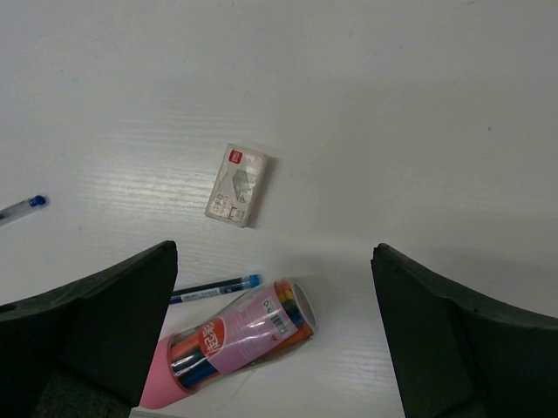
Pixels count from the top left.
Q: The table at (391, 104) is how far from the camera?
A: approximately 24.4 cm
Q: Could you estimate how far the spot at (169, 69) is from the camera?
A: approximately 26.3 cm
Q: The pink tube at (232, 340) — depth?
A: approximately 20.8 cm
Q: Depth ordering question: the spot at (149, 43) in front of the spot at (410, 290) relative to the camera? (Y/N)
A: N
